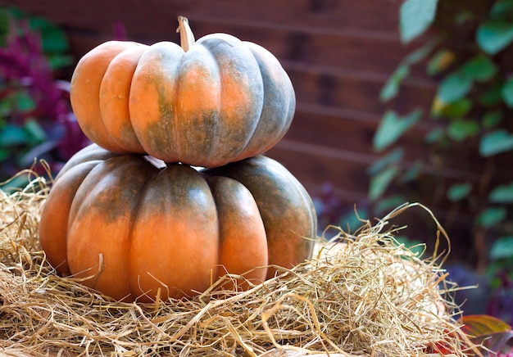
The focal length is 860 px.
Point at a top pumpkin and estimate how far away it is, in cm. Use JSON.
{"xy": [183, 99], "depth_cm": 94.2}
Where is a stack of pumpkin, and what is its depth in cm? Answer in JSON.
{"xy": [162, 179], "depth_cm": 97.8}
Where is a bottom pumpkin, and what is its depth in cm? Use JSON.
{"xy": [172, 223], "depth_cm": 94.6}
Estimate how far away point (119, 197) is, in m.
0.972
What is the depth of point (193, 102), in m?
0.940
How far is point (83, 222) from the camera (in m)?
0.971
